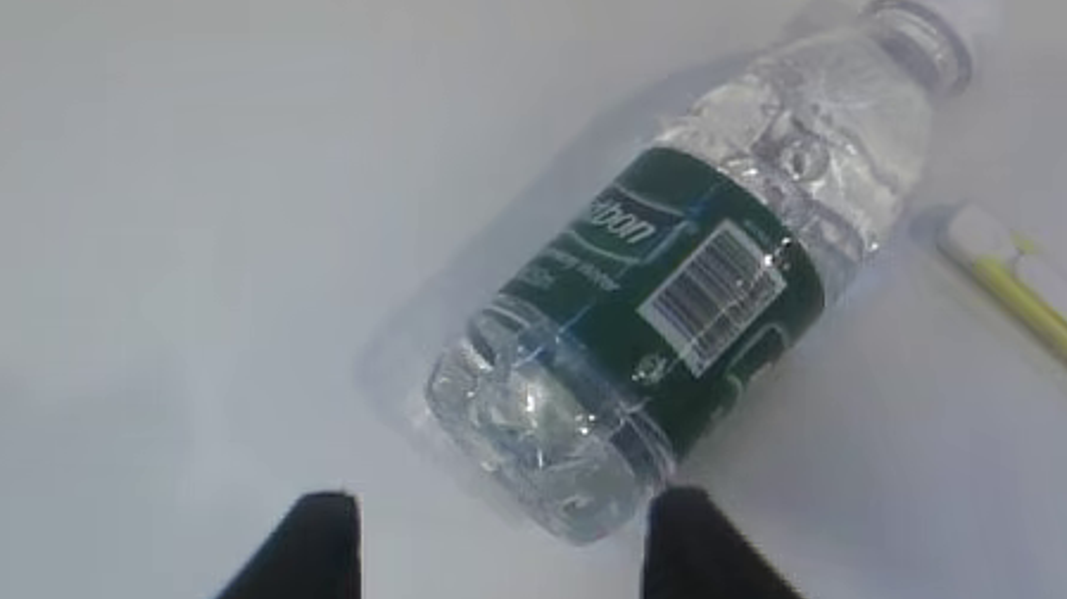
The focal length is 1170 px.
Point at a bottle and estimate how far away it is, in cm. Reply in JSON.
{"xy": [645, 319], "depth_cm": 25.8}
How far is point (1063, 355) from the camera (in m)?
0.311
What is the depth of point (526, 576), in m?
0.296
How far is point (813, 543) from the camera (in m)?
0.298
